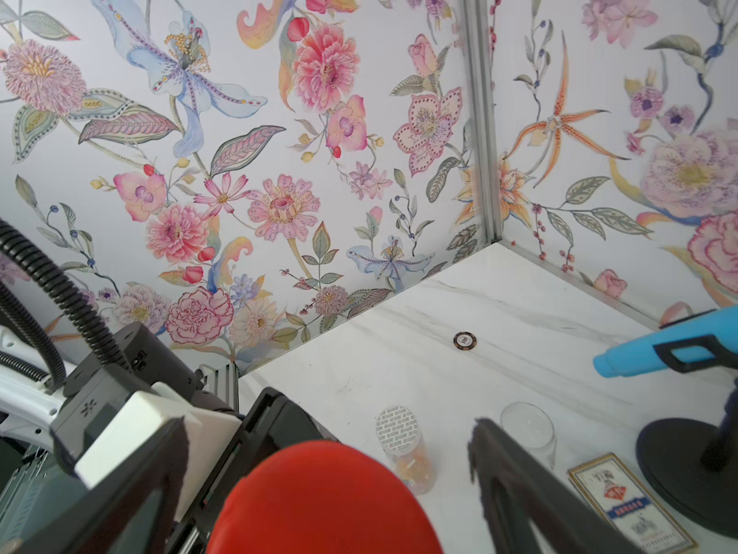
> How far does the camera sit from the red lid located at (x=323, y=499)?
Looks like 8.0 cm.
> For the red lid located at (x=323, y=499), what's the left/right correction for the gripper?
Something like 0.2 cm to the left.
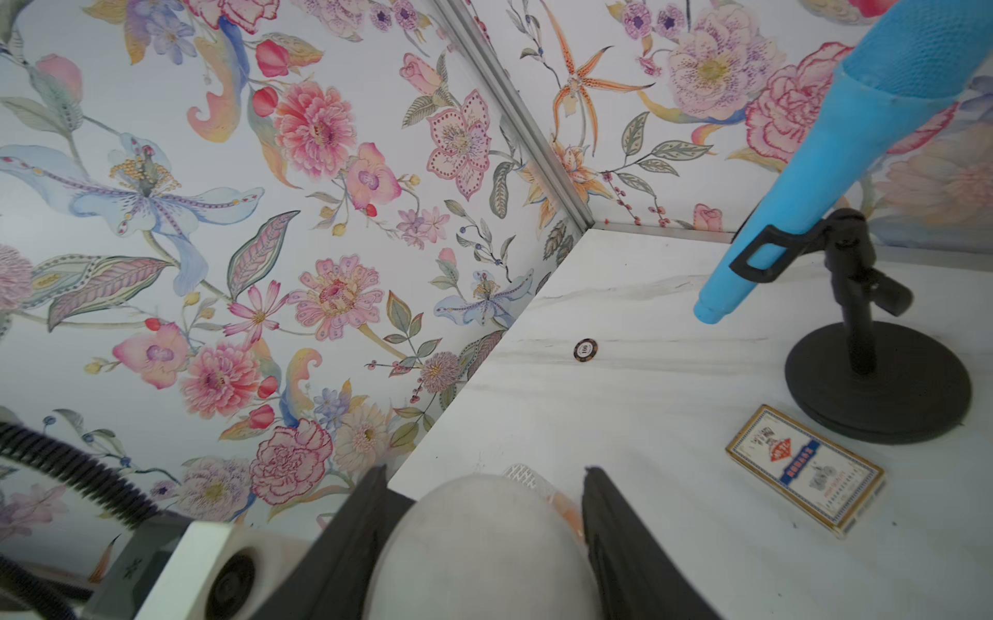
> How far does the camera sit from the card box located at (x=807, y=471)?
Looks like 29.7 cm.
> For the card box, what's the left/right correction for the gripper?
Something like 27.4 cm to the right.
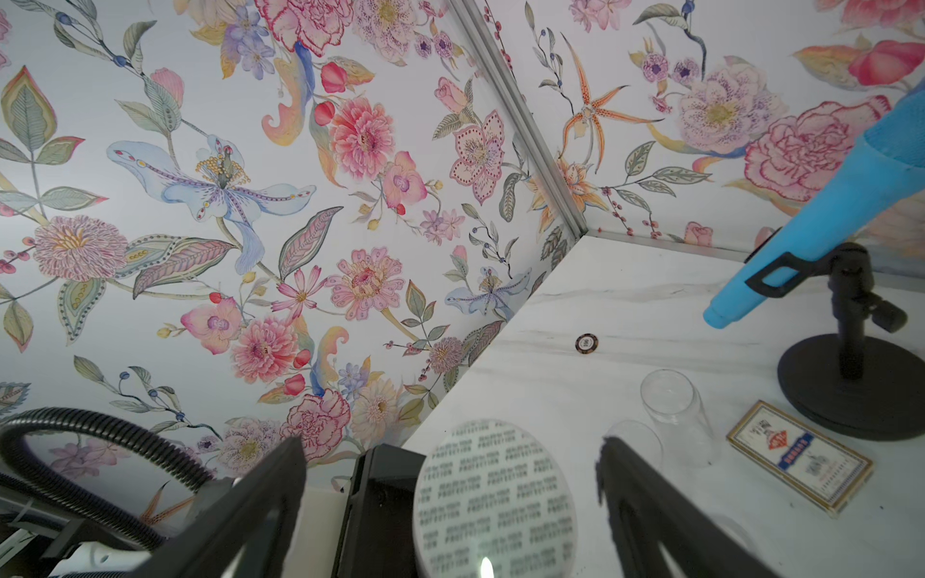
> How far does the camera sit from the round white printed disc?
Looks like 10.8 cm.
> For the round white printed disc, what's the left/right correction for the gripper?
Something like 1.4 cm to the right.
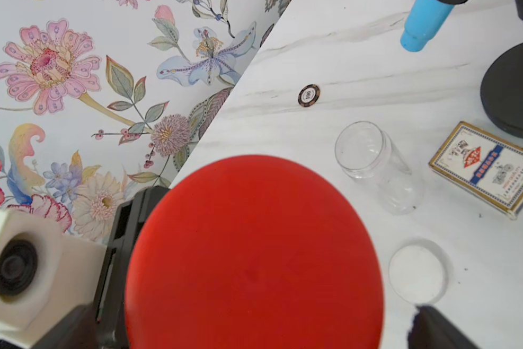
> How far does the camera sit from the red lid?
Looks like 8.4 cm.
> For the card box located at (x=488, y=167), what's the left/right correction for the gripper?
Something like 23.6 cm to the right.
